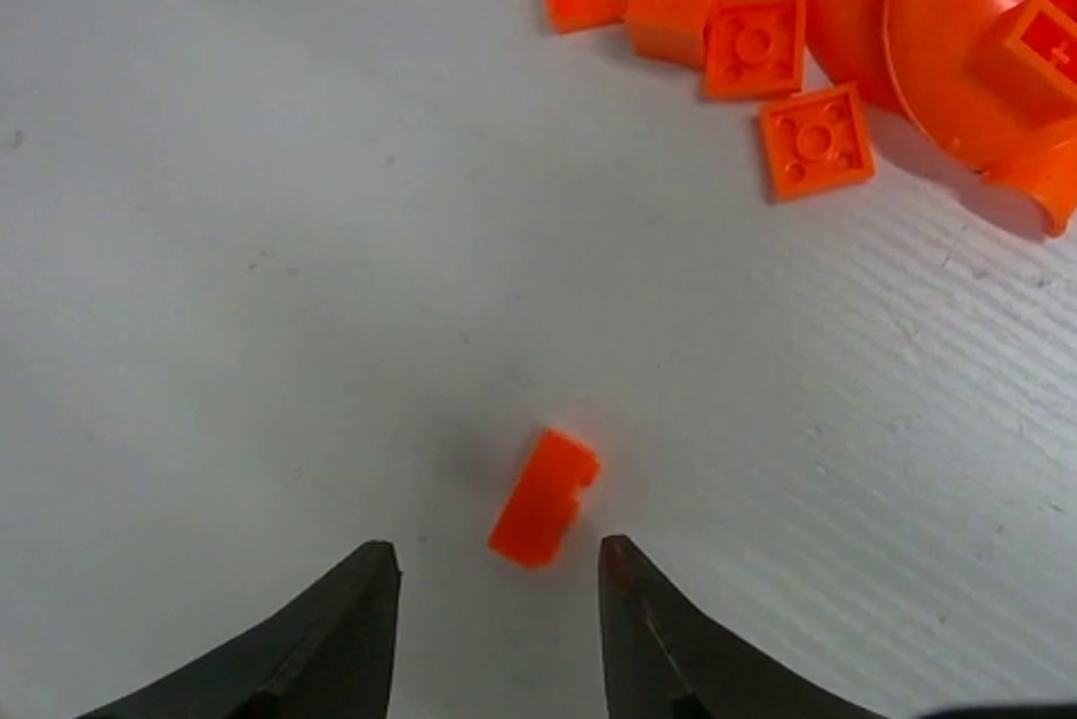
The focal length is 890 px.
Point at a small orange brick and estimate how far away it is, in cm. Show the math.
Location: (542, 496)
Endpoints: (513, 563), (575, 439)
Size in the image = √((575 - 513)² + (563 - 439)²) = 139 px
Real size ≈ 2.5 cm
Distance from the camera = focal length · real size / size in the image = 890 · 2.5 / 139 = 16.0 cm
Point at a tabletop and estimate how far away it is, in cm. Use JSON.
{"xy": [144, 236], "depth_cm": 17.6}
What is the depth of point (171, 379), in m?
0.176
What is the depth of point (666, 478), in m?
0.155
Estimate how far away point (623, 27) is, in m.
0.153
